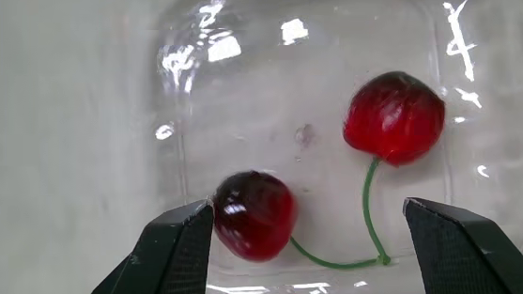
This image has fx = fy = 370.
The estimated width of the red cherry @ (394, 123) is 3 cm.
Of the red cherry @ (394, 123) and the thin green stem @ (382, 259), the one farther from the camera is the thin green stem.
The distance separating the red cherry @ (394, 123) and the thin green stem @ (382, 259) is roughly 6 cm.
